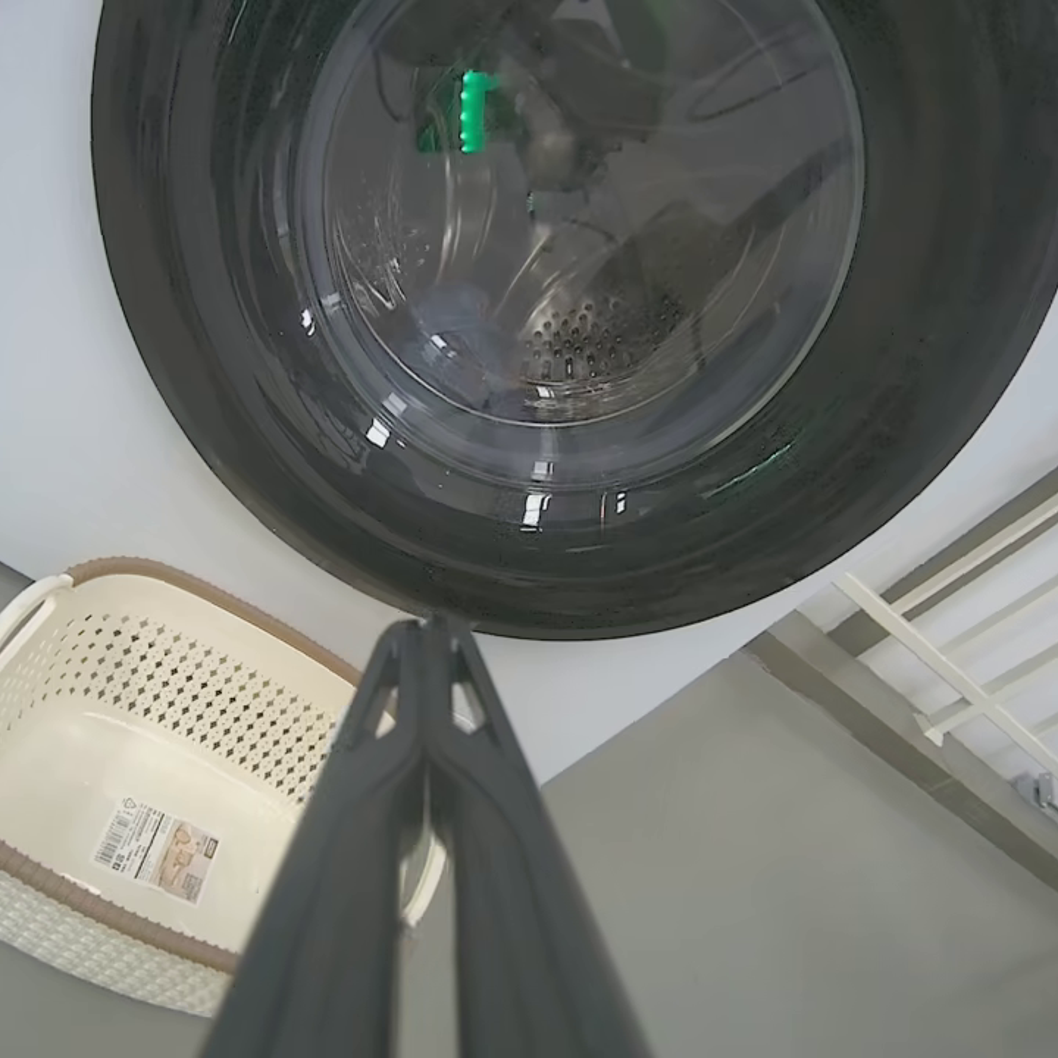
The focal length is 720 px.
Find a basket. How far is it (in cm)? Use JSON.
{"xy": [143, 707], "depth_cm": 51.4}
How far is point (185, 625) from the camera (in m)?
0.49
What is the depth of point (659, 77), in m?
0.33
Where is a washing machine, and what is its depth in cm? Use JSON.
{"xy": [515, 313], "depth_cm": 40.3}
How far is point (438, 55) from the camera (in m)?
0.34
